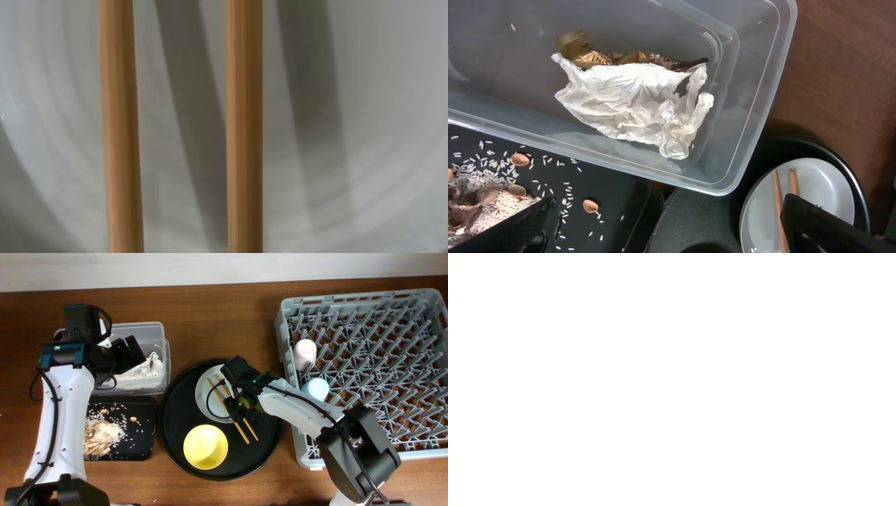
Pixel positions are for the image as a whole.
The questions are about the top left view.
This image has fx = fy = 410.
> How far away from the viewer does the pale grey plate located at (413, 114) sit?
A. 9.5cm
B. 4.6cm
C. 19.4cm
A. 9.5cm
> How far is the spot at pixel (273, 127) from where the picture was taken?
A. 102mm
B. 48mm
A. 102mm
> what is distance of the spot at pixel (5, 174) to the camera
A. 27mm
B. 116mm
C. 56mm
B. 116mm
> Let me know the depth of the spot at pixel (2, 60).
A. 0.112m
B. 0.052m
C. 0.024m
A. 0.112m
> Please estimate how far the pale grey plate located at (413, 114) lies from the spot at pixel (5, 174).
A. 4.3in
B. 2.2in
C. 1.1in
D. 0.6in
A. 4.3in
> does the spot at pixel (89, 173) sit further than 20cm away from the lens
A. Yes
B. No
B. No
